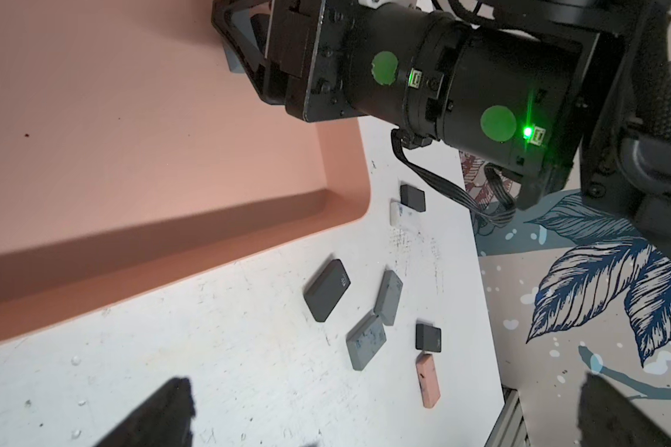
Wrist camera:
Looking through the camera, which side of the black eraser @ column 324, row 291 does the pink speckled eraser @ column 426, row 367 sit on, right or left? Right.
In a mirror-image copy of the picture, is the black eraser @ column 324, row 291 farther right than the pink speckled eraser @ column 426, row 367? Yes.
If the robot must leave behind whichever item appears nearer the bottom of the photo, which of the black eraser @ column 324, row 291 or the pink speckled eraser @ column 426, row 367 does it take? The black eraser.
